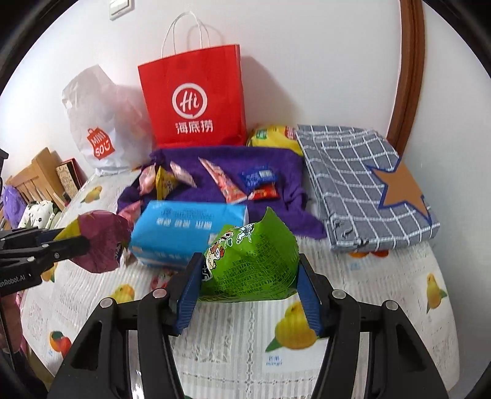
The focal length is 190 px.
(1) To move the yellow chip bag at (166, 182) to the centre of the picture, should it be slid right or left?
[A] left
[B] right
Solution: B
(2) Which way would a fan aimed from the blue tissue pack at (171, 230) at the star push the air, left or right as seen by the camera?
[A] left
[B] right
Solution: B
(3) If the yellow chip bag at (166, 182) were slid sideways to the farther side edge of the photo, which edge would it reach, left or right?
[A] left
[B] right
Solution: B
(4) Hooking the blue tissue pack and towing it leftward across the picture would take it which way, toward the centre or away from the centre?
[A] away from the centre
[B] toward the centre
Solution: A
(5) If the green snack packet at (253, 261) were knocked directly away from the star, would it slide toward the left or right edge of the picture?
[A] right
[B] left
Solution: B
(6) Would the red-and-white packet at (232, 194) need a longer hook than the green snack packet at (253, 261) to pull it in to the camera?
[A] yes
[B] no
Solution: A
